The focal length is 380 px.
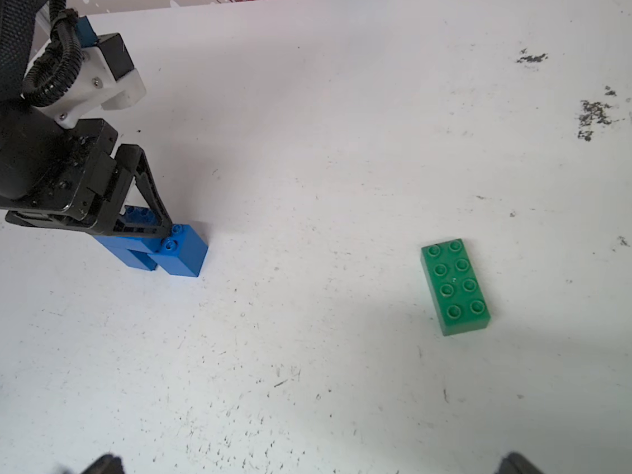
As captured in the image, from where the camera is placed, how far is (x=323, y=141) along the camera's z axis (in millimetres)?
409

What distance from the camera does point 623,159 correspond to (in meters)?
0.32

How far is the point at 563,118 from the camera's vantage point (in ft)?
1.18

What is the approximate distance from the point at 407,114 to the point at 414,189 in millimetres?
92

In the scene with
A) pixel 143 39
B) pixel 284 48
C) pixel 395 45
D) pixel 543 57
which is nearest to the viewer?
pixel 543 57

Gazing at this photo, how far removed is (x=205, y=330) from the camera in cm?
32.5

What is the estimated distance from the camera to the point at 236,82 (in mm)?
497

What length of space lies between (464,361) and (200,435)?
20.4 centimetres

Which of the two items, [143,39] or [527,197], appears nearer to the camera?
[527,197]

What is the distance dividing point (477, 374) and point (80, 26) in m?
0.36

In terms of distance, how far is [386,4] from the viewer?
51.1 cm

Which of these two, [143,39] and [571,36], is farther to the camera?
[143,39]

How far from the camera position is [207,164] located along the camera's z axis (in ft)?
1.41

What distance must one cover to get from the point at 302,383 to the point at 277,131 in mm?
264

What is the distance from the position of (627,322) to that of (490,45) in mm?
303

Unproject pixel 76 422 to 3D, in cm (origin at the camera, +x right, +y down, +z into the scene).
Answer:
(-20.2, 14.6, 30.6)

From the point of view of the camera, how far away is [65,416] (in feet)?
1.02

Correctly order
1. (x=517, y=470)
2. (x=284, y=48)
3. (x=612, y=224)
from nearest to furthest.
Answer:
1. (x=517, y=470)
2. (x=612, y=224)
3. (x=284, y=48)

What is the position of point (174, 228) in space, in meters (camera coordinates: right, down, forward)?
(-0.128, -0.007, 0.339)

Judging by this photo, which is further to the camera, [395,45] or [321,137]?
[395,45]

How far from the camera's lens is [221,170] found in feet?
1.38

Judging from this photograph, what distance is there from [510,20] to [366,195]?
0.880ft

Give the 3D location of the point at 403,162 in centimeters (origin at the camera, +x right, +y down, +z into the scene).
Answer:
(8.4, -6.6, 37.2)
